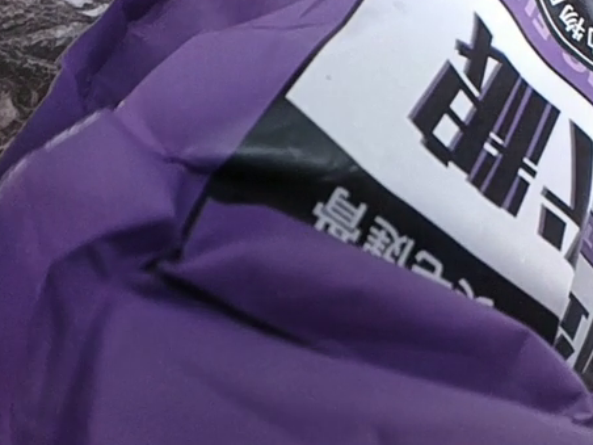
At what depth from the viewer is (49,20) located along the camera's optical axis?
0.399ft

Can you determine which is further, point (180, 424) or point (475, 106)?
point (475, 106)

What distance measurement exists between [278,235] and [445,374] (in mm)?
28

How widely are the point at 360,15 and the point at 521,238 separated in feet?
0.15

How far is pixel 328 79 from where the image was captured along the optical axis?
62 mm

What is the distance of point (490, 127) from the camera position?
0.07m

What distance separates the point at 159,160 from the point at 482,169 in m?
0.05

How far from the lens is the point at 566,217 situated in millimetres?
72

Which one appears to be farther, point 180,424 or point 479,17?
point 479,17

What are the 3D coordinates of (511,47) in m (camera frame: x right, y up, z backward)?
(0.039, 0.033, -0.073)

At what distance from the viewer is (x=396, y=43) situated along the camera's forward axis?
2.59 inches

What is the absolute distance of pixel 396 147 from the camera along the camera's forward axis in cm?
6.6

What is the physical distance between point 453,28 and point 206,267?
0.06m

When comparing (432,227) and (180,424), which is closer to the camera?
(180,424)

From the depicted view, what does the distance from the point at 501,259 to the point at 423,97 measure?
0.03m

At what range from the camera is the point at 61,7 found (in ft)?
0.41

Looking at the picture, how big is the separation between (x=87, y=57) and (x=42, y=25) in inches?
0.75

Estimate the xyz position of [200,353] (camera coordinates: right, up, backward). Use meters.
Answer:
(-0.011, -0.015, -0.050)

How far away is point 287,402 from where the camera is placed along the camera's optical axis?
0.153ft

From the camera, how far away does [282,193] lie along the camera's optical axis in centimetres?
6.1

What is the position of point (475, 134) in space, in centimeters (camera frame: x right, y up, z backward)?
(3.0, 1.5, -7.0)
